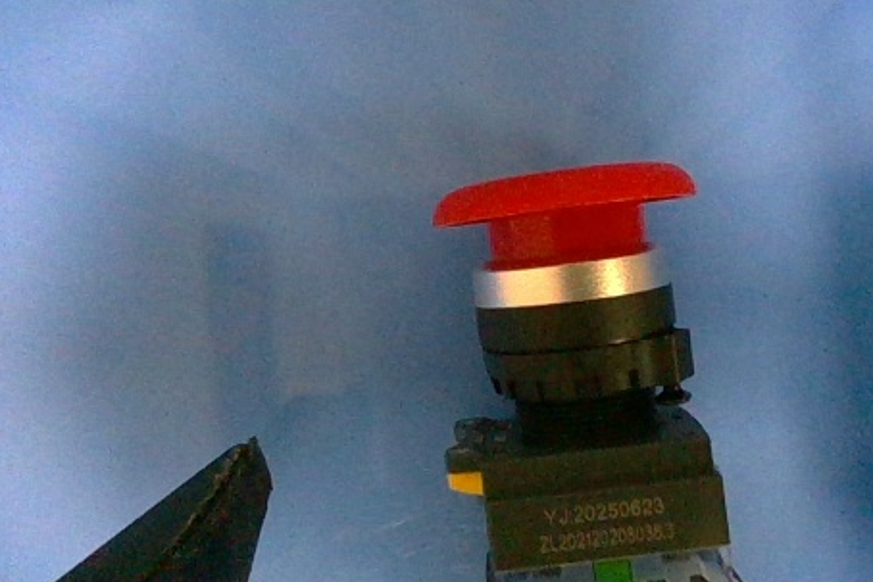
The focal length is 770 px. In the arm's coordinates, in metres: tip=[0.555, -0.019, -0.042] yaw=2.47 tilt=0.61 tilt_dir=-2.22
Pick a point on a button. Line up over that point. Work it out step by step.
Button: pixel (583, 450)
Spot straight below the gripper: (564, 451)
Offset right in the picture ≈ 0.003 m
Offset up in the picture ≈ 0.000 m
Picture right, in the arm's axes = (cos(yaw), sin(yaw)) = (cos(2.47), sin(2.47)) = (-0.783, 0.622)
Picture up, in the arm's axes = (-sin(yaw), cos(yaw)) = (-0.622, -0.783)
Move = offset right · picture right + offset up · picture up = 0.003 · (-0.783, 0.622) + 0.000 · (-0.622, -0.783) = (-0.002, 0.002) m
New position = tip + move = (0.555, -0.019) + (-0.002, 0.002) = (0.553, -0.017) m
Distance to move = √((-0.002)² + 0.002²) = 0.003 m
Lined up before moving (within 0.02 m)? 0.003 < 0.02, so yes
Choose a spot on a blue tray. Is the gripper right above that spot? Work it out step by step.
Blue tray: pixel (172, 204)
Spot straight below the gripper: (564, 451)
Offset right in the picture ≈ -0.068 m
Offset up in the picture ≈ 0.037 m
Picture right, in the arm's axes = (cos(yaw), sin(yaw)) = (cos(2.47), sin(2.47)) = (-0.783, 0.622)
Picture up, in the arm's axes = (-sin(yaw), cos(yaw)) = (-0.622, -0.783)
Move = offset right · picture right + offset up · picture up = -0.068 · (-0.783, 0.622) + 0.037 · (-0.622, -0.783) = (0.030, -0.071) m
New position = tip + move = (0.555, -0.019) + (0.030, -0.071) = (0.585, -0.090) m
Distance to move = √(0.030² + (-0.071)²) = 0.077 m
Lined up (within 0.02 m)? 0.077 ≥ 0.02, so no
